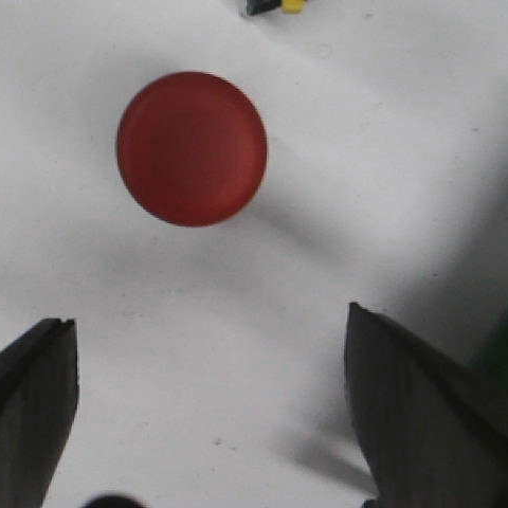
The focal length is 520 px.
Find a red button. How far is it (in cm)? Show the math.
Pixel: (192, 134)
Edges: (192, 72), (192, 225)
Size in the image = 225 − 72 = 153 px
Real size ≈ 3.8 cm
Distance = focal length × real size ÷ size in the image = 520 × 3.8 ÷ 153 = 12.9 cm
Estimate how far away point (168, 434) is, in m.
0.232
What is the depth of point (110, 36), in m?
0.193
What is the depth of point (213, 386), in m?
0.228
